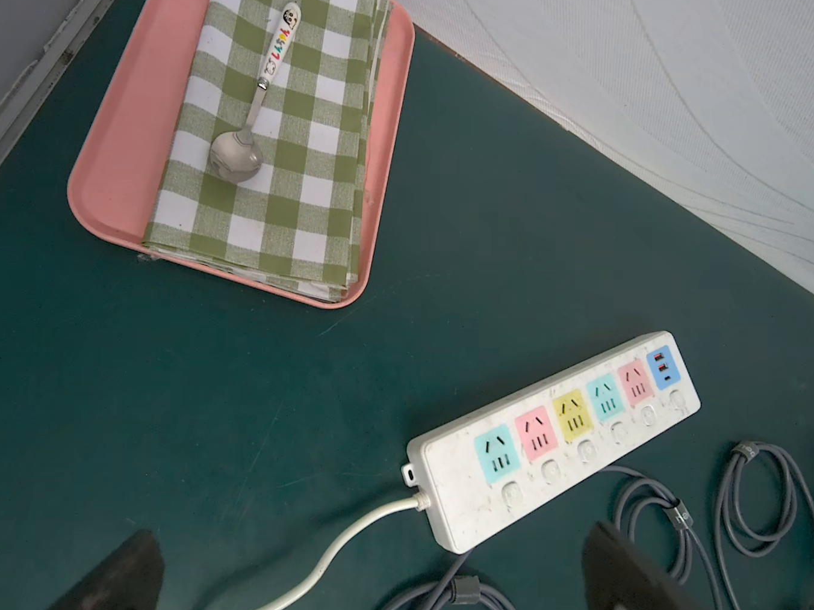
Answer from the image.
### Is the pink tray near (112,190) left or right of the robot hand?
The answer is left.

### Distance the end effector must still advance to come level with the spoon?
26.7cm in the pointing direction.

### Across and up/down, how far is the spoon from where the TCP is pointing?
9.0cm left and 6.0cm up, roughly.

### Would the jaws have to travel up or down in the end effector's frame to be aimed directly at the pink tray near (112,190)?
Shift up.

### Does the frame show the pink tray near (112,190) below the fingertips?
No.

